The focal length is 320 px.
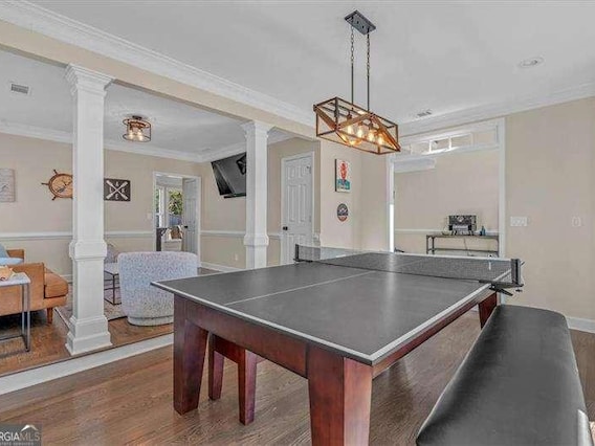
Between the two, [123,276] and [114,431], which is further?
[123,276]

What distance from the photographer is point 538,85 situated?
3.33 metres

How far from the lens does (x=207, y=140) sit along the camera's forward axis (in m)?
6.03

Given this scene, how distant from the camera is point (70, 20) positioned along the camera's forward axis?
2.49m

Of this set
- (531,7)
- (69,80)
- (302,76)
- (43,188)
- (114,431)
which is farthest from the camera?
(43,188)

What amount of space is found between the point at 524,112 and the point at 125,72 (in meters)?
4.27

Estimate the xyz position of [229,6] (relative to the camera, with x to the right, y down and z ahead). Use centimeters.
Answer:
(-47, -151, 228)

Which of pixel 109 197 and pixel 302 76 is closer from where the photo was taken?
pixel 302 76

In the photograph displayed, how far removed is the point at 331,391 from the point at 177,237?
11100 mm

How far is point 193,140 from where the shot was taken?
6.04m

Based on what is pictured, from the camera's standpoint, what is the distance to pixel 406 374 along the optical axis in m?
2.41

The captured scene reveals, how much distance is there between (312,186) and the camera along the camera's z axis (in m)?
4.92

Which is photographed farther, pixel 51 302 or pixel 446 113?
pixel 446 113

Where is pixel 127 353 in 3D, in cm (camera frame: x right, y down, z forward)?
(-145, 111, 282)

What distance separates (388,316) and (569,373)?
75cm

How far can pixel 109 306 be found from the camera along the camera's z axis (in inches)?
160

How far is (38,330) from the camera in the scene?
10.6 feet

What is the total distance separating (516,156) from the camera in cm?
377

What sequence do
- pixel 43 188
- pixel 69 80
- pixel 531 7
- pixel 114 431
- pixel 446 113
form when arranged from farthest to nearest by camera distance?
pixel 43 188
pixel 446 113
pixel 69 80
pixel 531 7
pixel 114 431

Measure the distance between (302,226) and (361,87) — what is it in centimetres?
233

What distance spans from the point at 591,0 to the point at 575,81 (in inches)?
57.6

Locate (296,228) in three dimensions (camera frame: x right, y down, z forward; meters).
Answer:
(0.00, 0.09, 5.26)

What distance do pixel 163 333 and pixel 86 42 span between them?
256 centimetres
